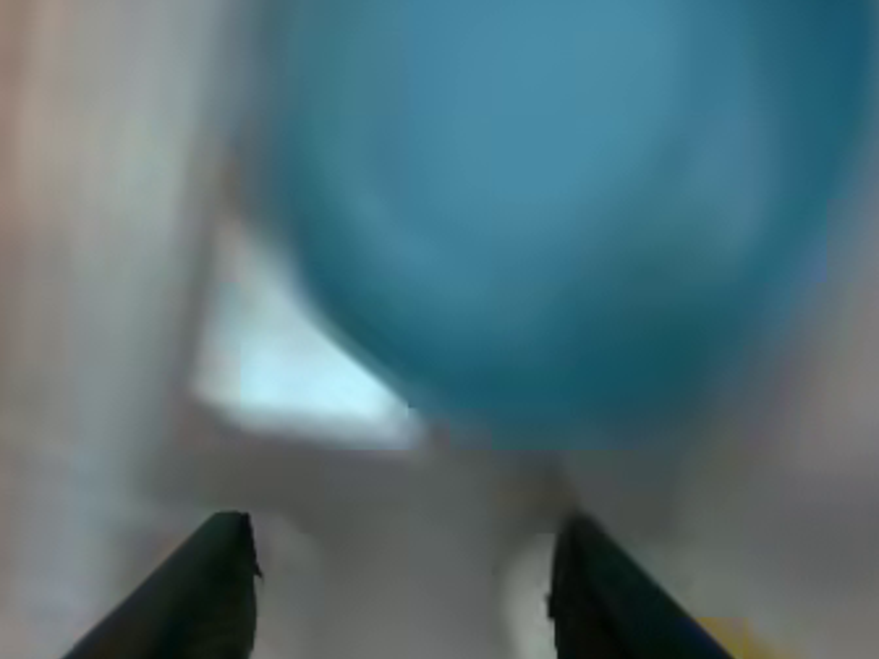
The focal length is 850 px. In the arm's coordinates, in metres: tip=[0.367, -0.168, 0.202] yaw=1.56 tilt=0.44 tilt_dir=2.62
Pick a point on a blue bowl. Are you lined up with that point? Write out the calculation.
Blue bowl: at (579, 37)
Where the gripper would land: (269, 301)
Offset right in the image ≈ 0.106 m
Offset up in the image ≈ 0.095 m
Image right, in the arm's axes = (cos(yaw), sin(yaw)) = (cos(1.56), sin(1.56)) = (0.011, 1.000)
Image up, in the arm's axes = (-sin(yaw), cos(yaw)) = (-1.000, 0.011)
Move = offset right × image right + offset up × image up = 0.106 × (0.011, 1.000) + 0.095 × (-1.000, 0.011) = (-0.094, 0.107) m
Target = tip + move = (0.367, -0.168) + (-0.094, 0.107) = (0.273, -0.061) m
Distance to move = √((-0.094)² + 0.107²) = 0.142 m
Lined up (within 0.02 m)? 0.142 ≥ 0.02, so no
